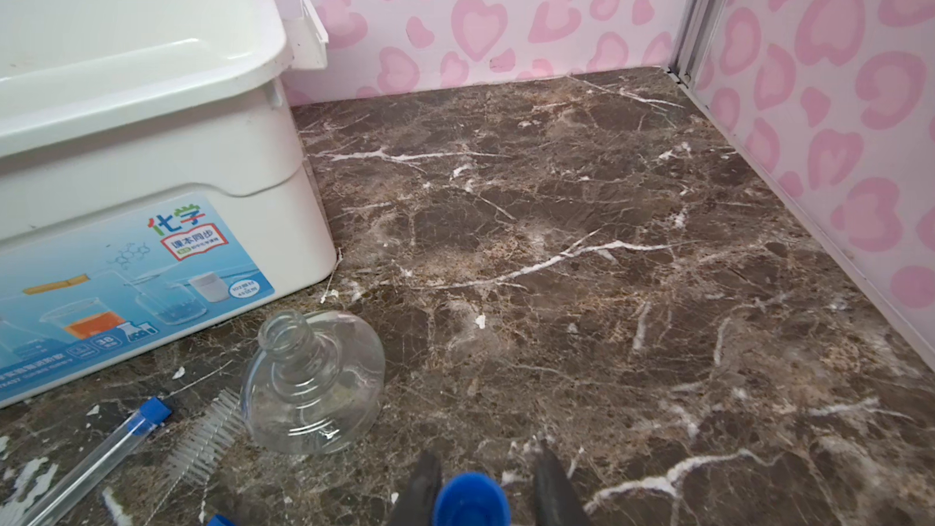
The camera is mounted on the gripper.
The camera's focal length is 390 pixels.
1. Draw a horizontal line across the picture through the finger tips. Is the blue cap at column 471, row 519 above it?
No
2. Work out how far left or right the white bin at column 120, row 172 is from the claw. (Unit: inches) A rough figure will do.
Left by 7 inches
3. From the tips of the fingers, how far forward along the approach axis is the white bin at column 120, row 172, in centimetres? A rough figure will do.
13 centimetres
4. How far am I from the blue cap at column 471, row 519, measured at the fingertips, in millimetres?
12 millimetres
